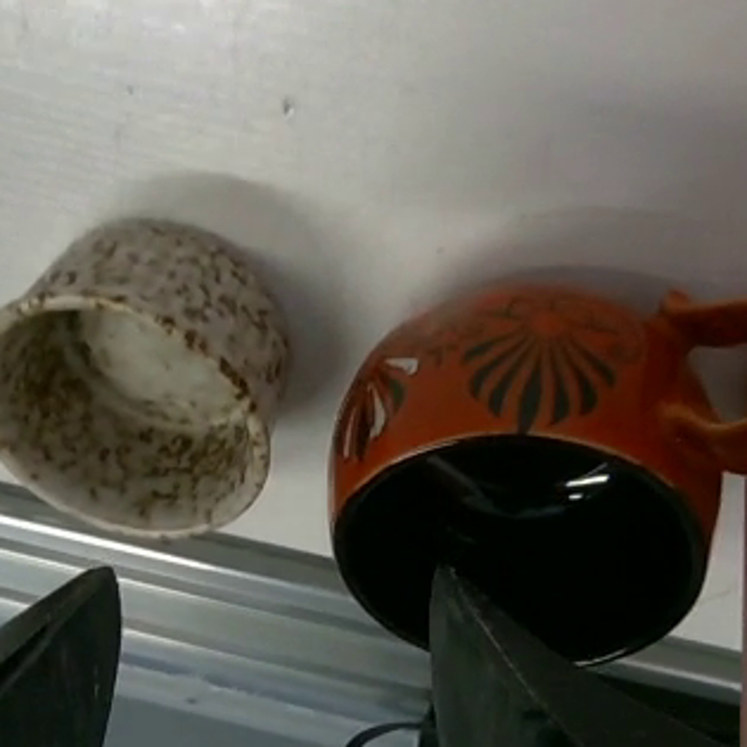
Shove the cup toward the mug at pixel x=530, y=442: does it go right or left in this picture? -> right
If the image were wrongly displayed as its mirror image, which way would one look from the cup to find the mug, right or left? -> left
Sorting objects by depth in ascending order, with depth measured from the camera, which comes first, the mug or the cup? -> the mug
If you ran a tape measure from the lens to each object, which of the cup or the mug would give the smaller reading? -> the mug
